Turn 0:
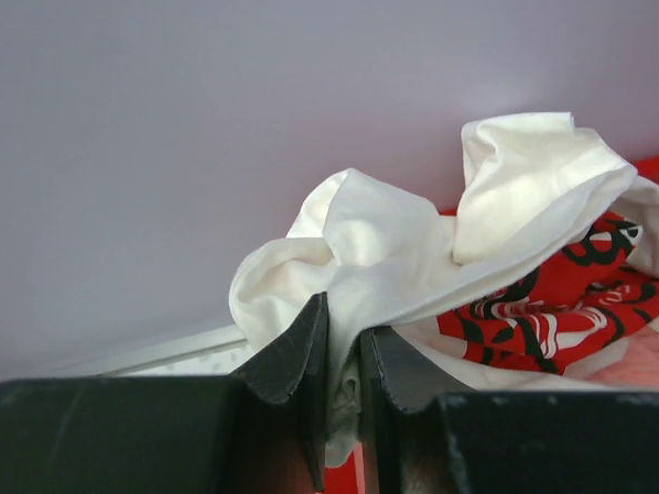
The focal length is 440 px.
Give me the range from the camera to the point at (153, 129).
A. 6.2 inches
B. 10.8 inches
B.
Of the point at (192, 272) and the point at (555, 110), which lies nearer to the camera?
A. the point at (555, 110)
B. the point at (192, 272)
A.
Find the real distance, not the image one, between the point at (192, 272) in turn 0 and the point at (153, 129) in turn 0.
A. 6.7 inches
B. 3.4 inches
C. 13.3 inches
A.
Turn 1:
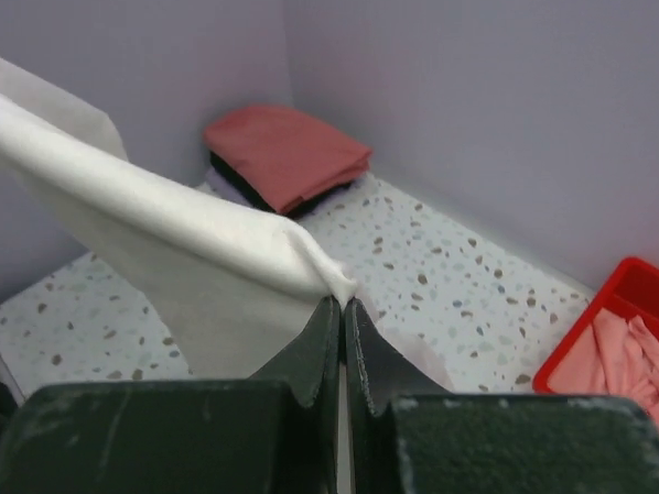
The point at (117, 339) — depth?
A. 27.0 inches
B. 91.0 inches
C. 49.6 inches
A.
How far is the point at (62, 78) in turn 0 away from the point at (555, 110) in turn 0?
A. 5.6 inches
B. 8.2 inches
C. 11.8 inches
C.
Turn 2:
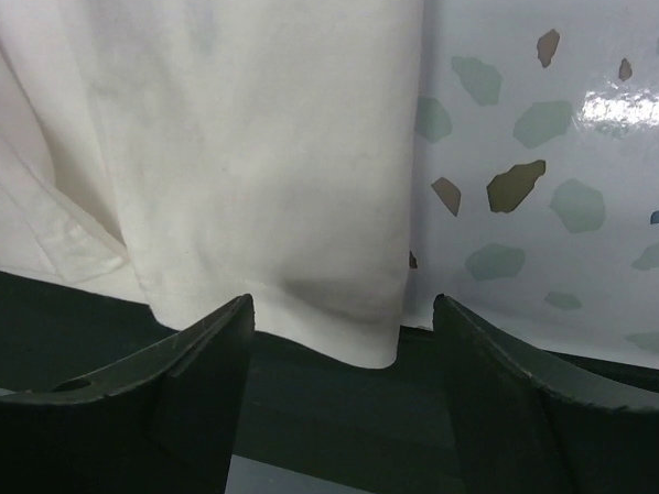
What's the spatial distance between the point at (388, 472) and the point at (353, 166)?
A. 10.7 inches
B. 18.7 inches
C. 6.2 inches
C.
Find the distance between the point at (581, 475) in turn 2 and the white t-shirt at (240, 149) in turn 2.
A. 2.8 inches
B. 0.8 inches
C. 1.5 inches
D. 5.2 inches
D.
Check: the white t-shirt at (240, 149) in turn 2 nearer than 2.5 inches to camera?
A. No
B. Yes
A.
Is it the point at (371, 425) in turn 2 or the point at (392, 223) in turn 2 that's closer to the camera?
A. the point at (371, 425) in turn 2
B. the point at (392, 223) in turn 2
B.
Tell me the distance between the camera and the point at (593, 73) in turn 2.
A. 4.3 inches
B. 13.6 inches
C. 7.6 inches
A.
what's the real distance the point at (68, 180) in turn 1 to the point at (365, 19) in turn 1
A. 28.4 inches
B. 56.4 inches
A.
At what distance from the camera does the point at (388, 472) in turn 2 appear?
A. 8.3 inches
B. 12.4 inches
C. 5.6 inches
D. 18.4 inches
A.
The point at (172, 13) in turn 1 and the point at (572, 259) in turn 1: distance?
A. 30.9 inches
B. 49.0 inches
A.
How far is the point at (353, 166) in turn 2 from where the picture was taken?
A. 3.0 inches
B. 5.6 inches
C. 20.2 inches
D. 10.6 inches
B.
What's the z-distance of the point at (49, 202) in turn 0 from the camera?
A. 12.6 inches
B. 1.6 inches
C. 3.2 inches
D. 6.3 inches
A.
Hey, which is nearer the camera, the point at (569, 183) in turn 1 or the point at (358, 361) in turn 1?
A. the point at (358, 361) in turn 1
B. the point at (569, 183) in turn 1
A.
